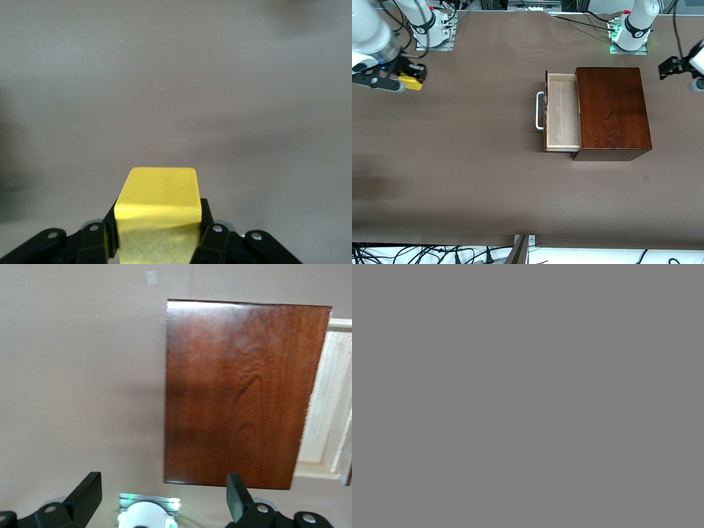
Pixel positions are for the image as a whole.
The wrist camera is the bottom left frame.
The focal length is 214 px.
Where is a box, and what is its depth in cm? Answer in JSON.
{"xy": [242, 390], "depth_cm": 37.0}
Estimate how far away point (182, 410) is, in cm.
38.6
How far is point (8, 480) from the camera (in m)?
0.708
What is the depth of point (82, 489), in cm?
12.6
